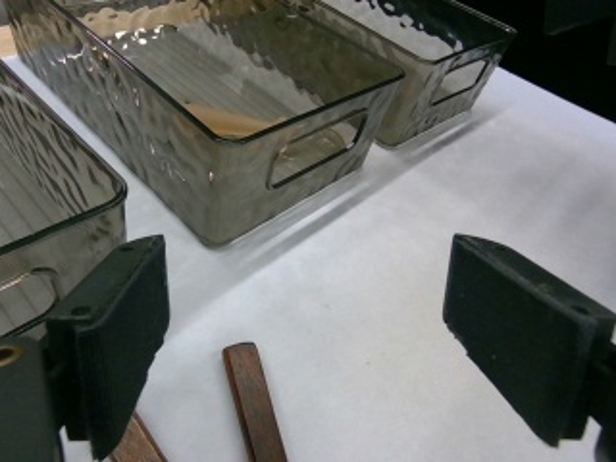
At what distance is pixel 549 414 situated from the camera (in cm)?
7.4

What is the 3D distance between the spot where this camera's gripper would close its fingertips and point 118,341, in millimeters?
57

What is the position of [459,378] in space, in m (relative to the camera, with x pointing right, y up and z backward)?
(0.077, -0.075, -0.219)

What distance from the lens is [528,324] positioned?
0.077 m

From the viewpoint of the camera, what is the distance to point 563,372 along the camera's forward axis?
71 mm

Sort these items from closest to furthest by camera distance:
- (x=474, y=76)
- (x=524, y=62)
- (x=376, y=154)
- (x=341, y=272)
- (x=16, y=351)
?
1. (x=16, y=351)
2. (x=341, y=272)
3. (x=376, y=154)
4. (x=474, y=76)
5. (x=524, y=62)

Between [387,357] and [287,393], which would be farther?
[387,357]

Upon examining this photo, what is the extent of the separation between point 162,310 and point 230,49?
333mm

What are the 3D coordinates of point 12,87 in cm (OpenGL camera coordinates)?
(-13.8, 6.7, -18.2)

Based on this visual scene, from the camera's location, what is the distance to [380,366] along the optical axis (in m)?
0.212

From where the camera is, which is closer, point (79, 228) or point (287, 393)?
point (79, 228)

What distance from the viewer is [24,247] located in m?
0.123

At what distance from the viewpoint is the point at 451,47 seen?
42.3 centimetres

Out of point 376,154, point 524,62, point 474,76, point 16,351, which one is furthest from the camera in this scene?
point 524,62

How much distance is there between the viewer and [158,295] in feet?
0.296

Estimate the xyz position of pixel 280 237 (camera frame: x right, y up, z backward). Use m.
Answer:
(-0.018, -0.004, -0.254)

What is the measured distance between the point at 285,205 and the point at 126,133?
0.347 feet

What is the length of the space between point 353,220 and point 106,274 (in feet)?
0.706

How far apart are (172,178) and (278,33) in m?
0.168

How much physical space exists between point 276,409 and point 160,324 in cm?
11.1

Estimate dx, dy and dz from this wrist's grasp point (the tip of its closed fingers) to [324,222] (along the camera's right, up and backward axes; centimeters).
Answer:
(0.9, 1.2, -15.9)

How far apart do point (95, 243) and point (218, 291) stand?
0.081m

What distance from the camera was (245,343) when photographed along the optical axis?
0.192 metres

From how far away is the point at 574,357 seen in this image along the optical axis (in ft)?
0.225

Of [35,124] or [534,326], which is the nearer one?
[534,326]

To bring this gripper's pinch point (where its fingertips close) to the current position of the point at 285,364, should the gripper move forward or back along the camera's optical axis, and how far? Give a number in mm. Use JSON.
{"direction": "forward", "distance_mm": 87}

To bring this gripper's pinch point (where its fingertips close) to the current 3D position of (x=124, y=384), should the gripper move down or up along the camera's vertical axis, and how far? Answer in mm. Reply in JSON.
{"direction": "down", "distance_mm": 20}
